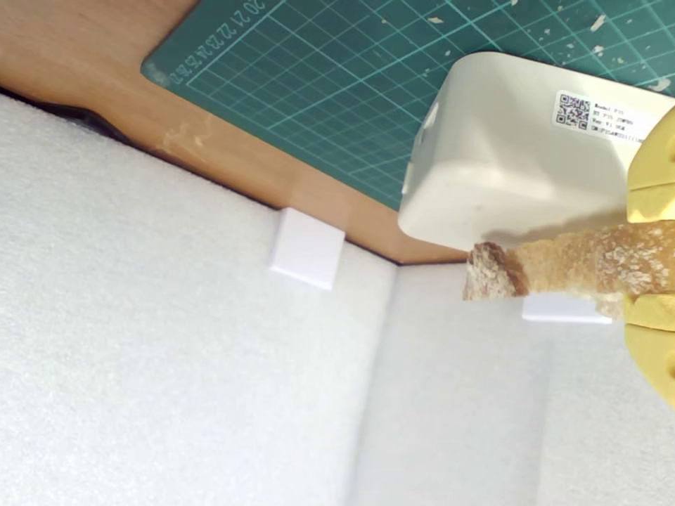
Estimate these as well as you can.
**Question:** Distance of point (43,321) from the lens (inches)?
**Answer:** The camera is 16.6 inches from point (43,321).

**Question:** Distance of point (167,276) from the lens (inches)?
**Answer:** The camera is 18.8 inches from point (167,276).

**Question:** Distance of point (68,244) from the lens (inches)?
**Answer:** The camera is 17.1 inches from point (68,244).

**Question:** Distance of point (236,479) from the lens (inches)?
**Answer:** The camera is 19.7 inches from point (236,479).

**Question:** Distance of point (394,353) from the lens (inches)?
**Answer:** The camera is 23.0 inches from point (394,353).

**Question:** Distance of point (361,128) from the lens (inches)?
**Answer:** The camera is 13.5 inches from point (361,128).

